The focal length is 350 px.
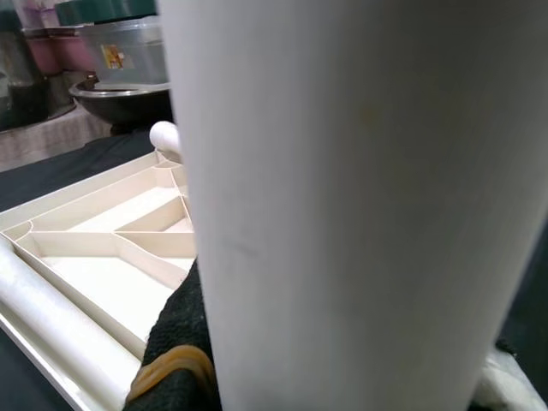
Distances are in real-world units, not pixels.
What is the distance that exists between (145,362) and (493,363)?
0.067 m

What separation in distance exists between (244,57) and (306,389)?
5.6 cm

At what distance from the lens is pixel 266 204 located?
0.169 feet

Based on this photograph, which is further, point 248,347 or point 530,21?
point 248,347

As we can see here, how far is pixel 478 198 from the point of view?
4.7 cm

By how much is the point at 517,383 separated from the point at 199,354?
60 mm

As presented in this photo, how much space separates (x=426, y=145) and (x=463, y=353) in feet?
0.129

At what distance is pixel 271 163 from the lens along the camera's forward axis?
4.9 centimetres

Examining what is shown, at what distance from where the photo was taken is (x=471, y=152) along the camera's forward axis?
0.045 metres

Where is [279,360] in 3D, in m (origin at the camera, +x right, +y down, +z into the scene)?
(0.000, 0.028, 0.061)

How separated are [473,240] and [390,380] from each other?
0.092 ft

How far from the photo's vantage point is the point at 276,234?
53mm

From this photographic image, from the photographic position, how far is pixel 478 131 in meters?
0.044

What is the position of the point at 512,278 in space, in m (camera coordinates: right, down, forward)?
(0.040, 0.013, 0.059)

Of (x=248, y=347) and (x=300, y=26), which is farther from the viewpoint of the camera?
(x=248, y=347)

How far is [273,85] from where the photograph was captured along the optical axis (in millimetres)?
45

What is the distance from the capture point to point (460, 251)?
50mm

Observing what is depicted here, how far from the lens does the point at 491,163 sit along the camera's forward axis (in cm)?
4.5

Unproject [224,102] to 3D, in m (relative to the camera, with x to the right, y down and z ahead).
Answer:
(-0.008, -0.014, 0.049)

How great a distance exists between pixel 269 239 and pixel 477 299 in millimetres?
35
